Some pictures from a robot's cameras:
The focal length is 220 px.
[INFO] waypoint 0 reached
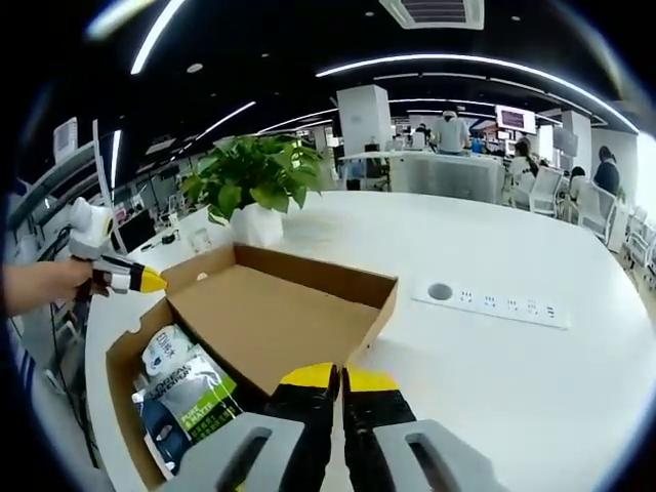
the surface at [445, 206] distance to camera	66.4 centimeters
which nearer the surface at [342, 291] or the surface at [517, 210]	The surface at [342, 291]
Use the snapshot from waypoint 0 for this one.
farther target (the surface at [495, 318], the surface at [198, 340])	The surface at [495, 318]
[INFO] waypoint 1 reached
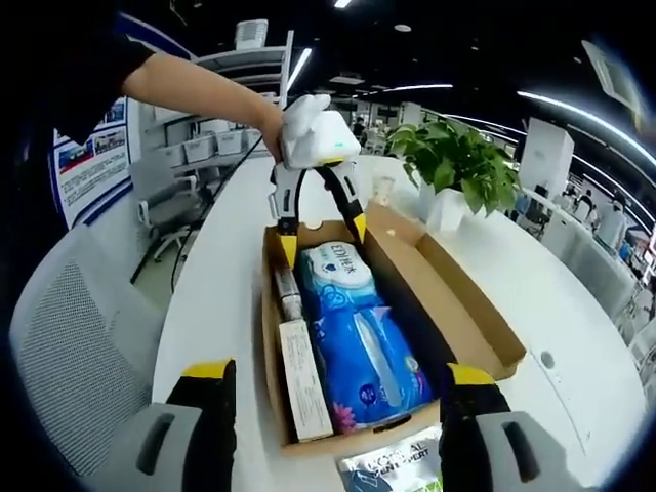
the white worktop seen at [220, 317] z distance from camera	27.6 centimeters
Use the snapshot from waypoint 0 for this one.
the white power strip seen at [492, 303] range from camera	27.5 centimeters
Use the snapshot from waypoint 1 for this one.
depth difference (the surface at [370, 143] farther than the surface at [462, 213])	468.4 centimeters
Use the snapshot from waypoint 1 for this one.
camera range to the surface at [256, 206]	59.2 centimeters
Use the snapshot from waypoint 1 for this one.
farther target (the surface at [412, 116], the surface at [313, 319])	The surface at [412, 116]
